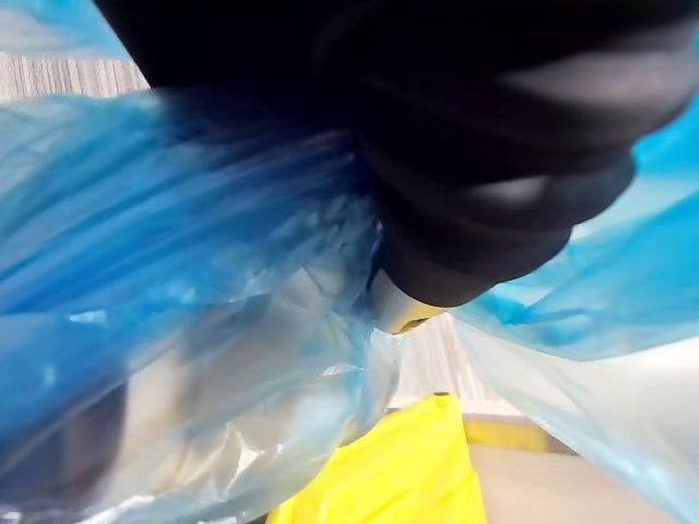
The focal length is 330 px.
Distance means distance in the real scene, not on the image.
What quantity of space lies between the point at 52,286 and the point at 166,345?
0.030 meters

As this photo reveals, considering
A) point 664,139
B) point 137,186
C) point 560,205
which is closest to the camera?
point 560,205

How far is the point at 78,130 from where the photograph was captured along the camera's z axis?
0.336ft

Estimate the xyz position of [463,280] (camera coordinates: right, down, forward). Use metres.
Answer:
(0.026, 0.002, 0.083)

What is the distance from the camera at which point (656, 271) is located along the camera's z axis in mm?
117

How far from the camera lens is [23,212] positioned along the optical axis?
95mm

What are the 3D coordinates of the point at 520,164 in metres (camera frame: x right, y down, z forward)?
(0.029, -0.020, 0.060)

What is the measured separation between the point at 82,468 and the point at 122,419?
11mm

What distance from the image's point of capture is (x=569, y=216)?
0.069m

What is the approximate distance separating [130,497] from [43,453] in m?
0.024

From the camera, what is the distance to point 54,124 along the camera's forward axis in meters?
0.106

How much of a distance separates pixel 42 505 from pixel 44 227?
7.0 cm

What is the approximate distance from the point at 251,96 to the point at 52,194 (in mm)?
63

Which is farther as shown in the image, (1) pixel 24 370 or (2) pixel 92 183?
(2) pixel 92 183

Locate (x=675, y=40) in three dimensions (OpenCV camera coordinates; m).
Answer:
(0.042, -0.031, 0.043)

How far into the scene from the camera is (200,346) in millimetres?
88

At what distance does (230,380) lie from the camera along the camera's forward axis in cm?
8.9

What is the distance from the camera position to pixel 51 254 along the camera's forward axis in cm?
8.3

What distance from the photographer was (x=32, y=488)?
63mm

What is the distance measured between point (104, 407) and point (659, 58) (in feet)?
0.396

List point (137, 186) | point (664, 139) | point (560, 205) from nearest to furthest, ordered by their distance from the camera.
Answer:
point (560, 205)
point (137, 186)
point (664, 139)

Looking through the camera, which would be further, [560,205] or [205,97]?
[205,97]
